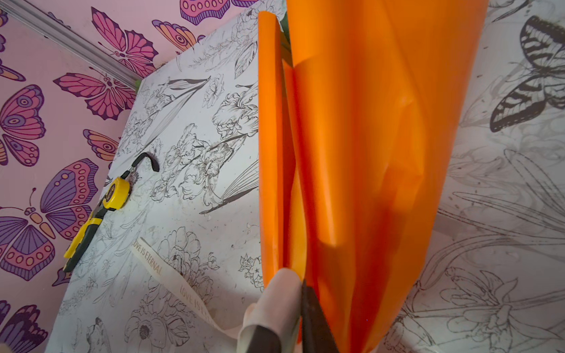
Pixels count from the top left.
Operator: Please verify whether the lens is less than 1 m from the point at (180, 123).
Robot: Yes.
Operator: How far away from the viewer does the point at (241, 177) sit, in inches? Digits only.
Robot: 11.6
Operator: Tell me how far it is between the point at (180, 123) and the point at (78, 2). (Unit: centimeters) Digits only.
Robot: 37.5
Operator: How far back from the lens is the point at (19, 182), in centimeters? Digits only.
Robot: 50.2
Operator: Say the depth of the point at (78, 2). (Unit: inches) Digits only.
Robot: 20.1
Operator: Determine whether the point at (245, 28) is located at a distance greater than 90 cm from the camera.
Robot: No.
